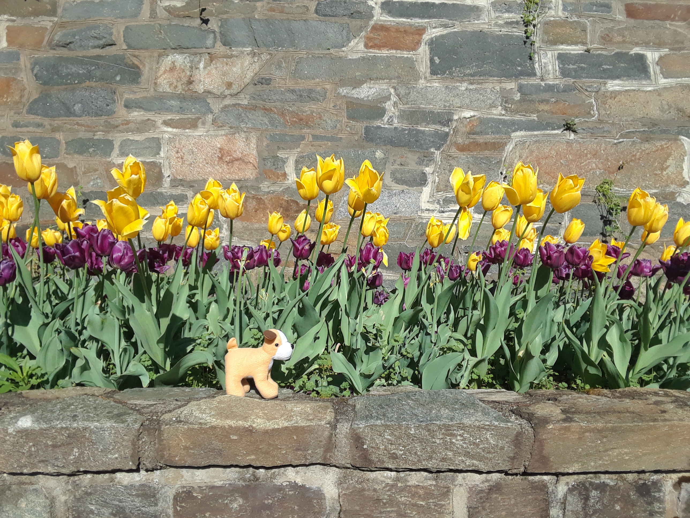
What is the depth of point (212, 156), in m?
2.27
